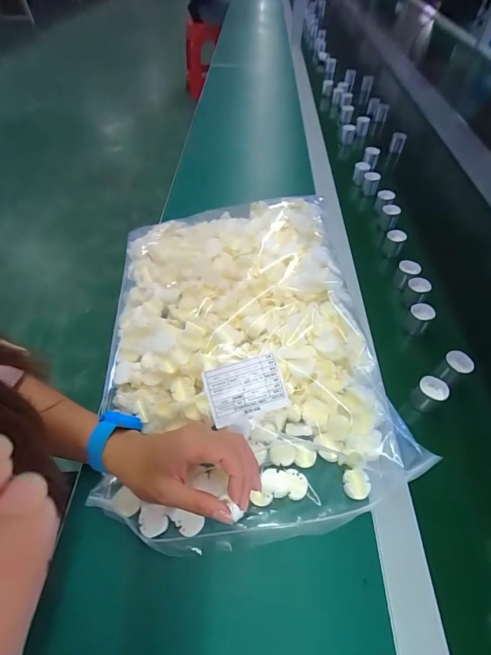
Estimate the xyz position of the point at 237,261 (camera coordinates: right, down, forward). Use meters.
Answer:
(-0.010, -0.085, 0.444)

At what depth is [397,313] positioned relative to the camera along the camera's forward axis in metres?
0.533

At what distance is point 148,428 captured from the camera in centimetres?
36.6

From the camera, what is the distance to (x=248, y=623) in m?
0.354

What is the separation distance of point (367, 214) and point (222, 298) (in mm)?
436

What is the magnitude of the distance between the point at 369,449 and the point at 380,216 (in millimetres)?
457

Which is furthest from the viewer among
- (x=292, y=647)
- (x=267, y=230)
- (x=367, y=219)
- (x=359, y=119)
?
(x=359, y=119)

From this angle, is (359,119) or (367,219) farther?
(359,119)

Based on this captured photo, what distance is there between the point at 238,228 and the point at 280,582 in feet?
1.423

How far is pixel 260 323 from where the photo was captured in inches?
16.04

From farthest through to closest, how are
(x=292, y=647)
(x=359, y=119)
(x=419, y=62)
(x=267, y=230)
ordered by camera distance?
(x=419, y=62) → (x=359, y=119) → (x=267, y=230) → (x=292, y=647)

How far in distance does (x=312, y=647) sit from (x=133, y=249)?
534 millimetres

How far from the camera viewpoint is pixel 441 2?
1744mm

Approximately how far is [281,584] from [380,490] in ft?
0.515

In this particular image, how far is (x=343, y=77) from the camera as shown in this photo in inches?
43.40

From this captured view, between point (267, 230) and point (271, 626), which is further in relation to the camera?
point (267, 230)

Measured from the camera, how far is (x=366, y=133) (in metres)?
0.874

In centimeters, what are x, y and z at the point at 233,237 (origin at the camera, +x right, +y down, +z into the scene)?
(-1.6, -12.3, 47.1)

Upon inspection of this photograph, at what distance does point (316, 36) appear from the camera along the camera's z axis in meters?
1.589

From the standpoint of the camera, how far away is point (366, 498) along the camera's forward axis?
33.3cm

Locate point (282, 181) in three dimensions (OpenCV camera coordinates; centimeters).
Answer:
(15.1, -59.2, 139.3)

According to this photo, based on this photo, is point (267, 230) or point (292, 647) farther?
point (267, 230)

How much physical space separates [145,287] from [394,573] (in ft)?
1.423
